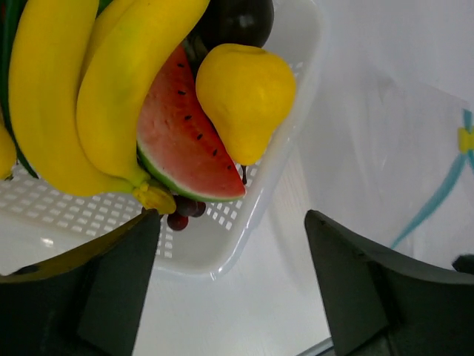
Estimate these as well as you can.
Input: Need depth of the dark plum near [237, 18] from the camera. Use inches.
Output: Looks like 8.8 in.
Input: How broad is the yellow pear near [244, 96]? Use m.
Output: 0.070 m
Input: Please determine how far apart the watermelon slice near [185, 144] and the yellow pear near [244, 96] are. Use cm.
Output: roughly 6.1 cm
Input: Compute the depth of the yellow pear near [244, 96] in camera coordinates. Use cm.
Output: 19.7 cm or so.
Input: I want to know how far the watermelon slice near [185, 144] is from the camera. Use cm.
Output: It's roughly 22.5 cm from the lens.
